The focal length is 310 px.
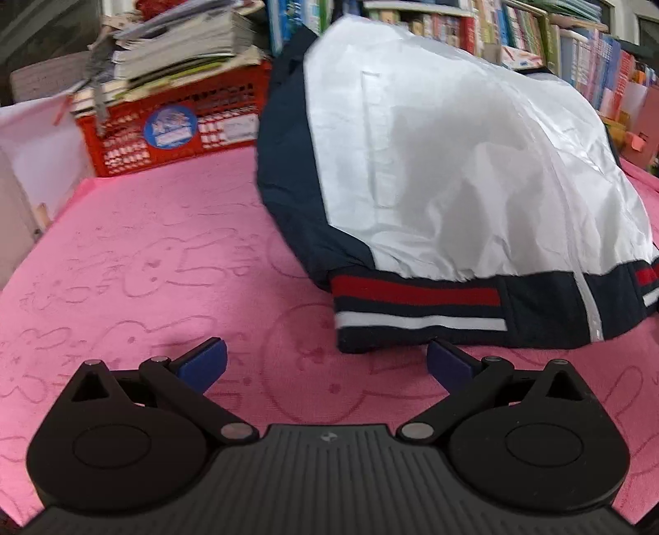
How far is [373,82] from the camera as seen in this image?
216 mm

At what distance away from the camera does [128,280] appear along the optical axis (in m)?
0.215

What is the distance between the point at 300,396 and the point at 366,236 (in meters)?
0.102

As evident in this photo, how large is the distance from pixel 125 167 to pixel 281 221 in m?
0.455

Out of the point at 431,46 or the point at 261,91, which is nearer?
the point at 431,46

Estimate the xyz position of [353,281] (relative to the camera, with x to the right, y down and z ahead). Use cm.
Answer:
(1.3, 0.8, 16.2)

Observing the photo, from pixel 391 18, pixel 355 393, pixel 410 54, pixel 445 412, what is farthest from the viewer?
pixel 391 18

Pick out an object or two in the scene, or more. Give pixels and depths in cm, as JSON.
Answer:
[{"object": "red crate", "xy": [173, 127], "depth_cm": 42.3}, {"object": "pink bunny-print cloth", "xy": [156, 271], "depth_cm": 22.1}]

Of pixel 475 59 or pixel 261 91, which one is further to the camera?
pixel 261 91

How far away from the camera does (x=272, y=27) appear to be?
1.162 feet

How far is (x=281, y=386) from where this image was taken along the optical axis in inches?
5.63

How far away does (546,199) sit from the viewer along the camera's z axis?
16.8 centimetres

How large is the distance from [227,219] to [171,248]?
59 millimetres

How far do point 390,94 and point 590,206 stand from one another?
0.637 feet

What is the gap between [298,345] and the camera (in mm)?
162

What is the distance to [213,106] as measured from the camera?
414 millimetres

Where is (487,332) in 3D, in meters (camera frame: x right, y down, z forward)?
(0.086, 0.036, 0.149)

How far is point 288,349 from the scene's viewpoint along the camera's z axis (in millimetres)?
160
